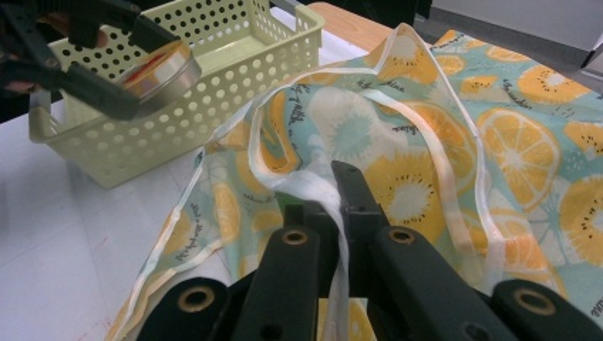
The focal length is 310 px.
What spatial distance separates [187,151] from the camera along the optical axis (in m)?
0.339

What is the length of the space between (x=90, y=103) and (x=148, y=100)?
33mm

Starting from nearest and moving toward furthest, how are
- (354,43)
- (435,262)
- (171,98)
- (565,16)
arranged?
(435,262), (171,98), (354,43), (565,16)

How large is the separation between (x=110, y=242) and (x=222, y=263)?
0.377ft

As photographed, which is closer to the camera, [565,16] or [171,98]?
[171,98]

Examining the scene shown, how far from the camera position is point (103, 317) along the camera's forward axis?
238 mm

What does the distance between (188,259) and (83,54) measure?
33.2 cm

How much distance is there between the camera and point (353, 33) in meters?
0.502

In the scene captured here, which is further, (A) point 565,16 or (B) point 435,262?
(A) point 565,16

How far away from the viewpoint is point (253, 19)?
18.42 inches

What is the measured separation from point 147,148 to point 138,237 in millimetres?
89

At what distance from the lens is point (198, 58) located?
1.538 feet

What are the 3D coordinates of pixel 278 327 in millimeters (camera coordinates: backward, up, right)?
(-48, -25, -4)

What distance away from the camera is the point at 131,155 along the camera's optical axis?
12.03 inches

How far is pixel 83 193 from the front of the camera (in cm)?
32.3

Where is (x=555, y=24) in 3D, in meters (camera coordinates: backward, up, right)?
(-1.310, 0.620, 1.085)

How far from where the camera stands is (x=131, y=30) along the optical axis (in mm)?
241

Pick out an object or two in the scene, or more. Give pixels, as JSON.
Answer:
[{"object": "bag strap", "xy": [323, 195]}]
